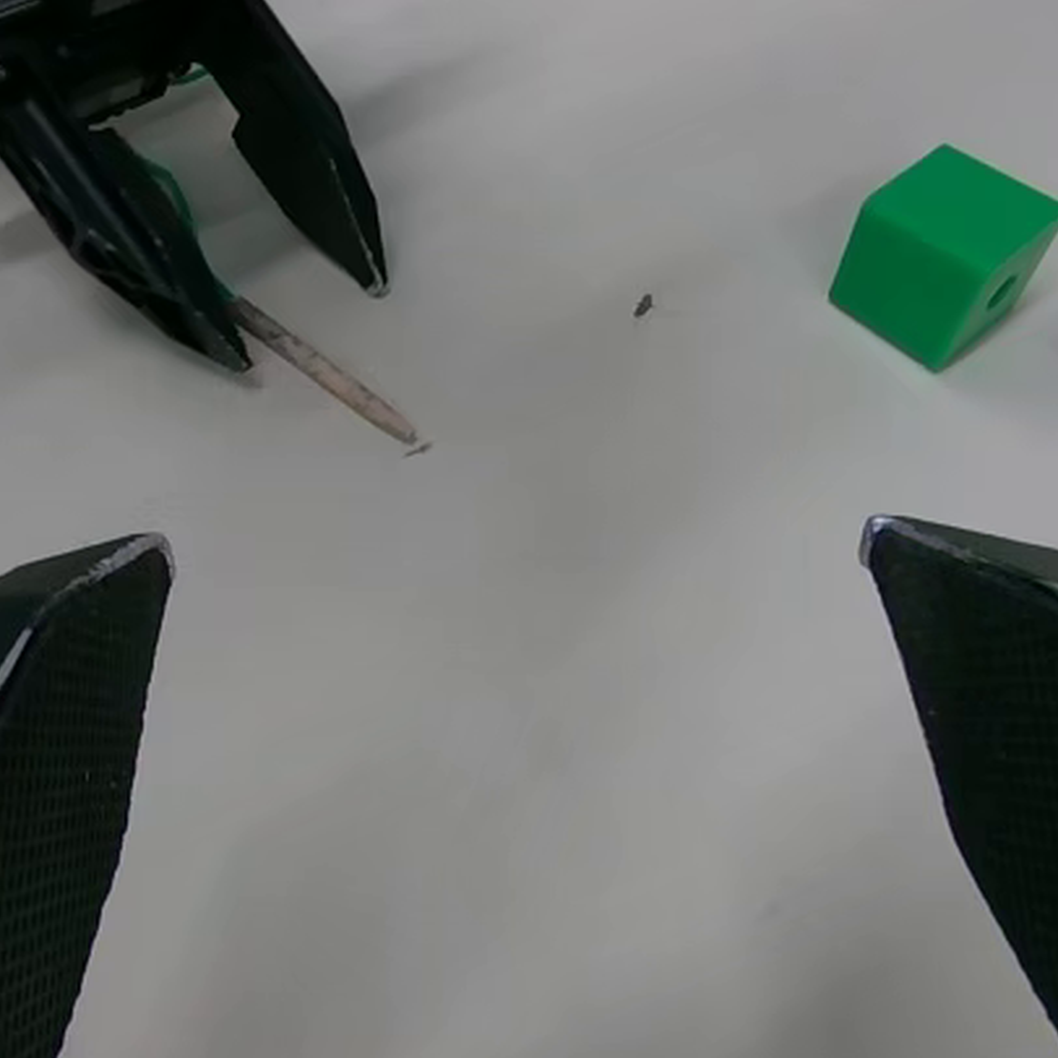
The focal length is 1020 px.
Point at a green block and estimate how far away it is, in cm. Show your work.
Location: (944, 256)
Edges: (888, 342), (990, 166)
Apparent size = √((990 - 888)² + (342 - 166)²) = 203 px
Real size ≈ 3.9 cm
Distance = focal length × real size / apparent size = 1020 × 3.9 / 203 = 19.6 cm
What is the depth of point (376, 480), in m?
0.20
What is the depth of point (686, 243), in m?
0.23
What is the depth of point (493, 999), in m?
0.14
